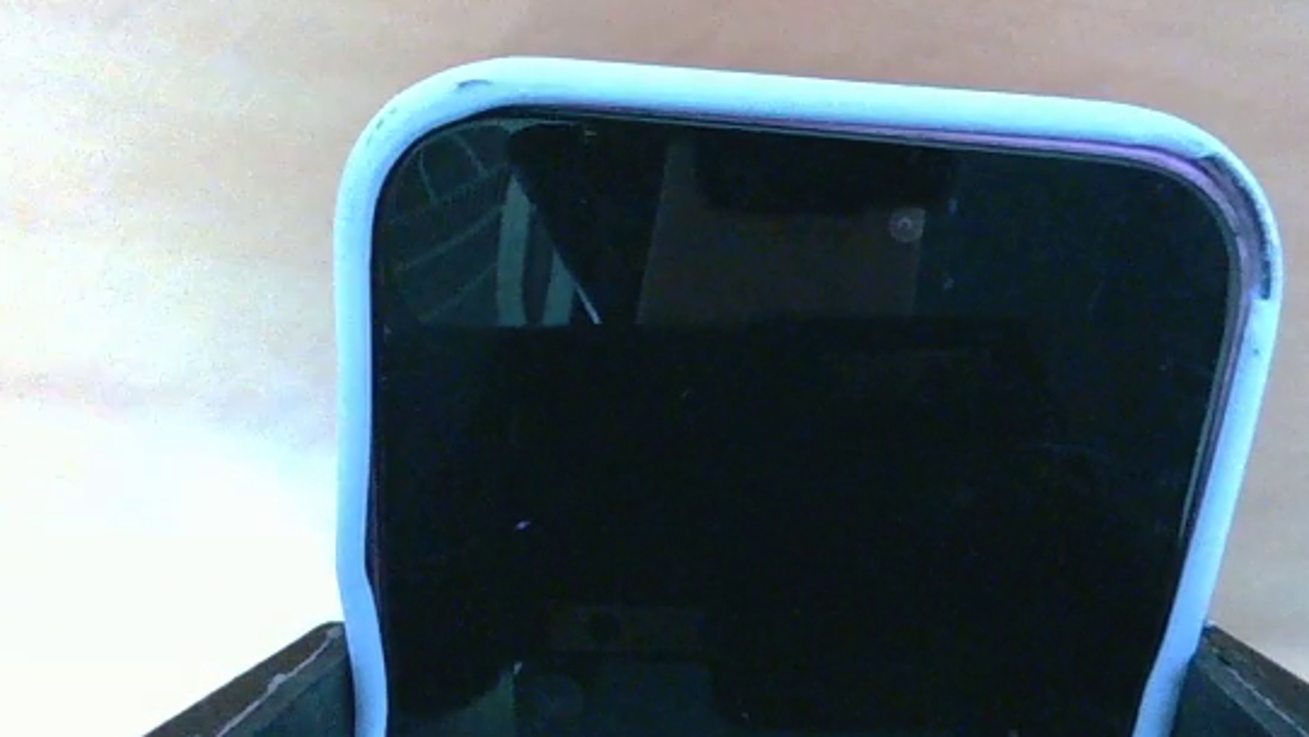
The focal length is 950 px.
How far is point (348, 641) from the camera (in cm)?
8.4
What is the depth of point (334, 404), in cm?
9.4
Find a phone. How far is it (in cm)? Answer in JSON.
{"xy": [795, 426], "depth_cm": 8.0}
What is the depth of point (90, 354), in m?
0.092
